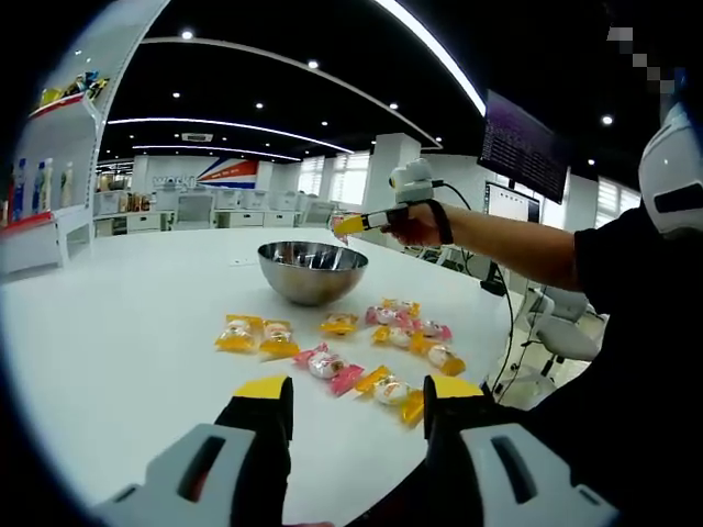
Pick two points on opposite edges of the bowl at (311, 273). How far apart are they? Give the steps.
Actual span ≈ 15.8 cm
Edges: (264, 273), (363, 273)
Span in pixels = 363 - 264 = 99 px
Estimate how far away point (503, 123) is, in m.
0.672
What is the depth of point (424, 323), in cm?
36.1
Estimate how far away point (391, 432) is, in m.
0.173
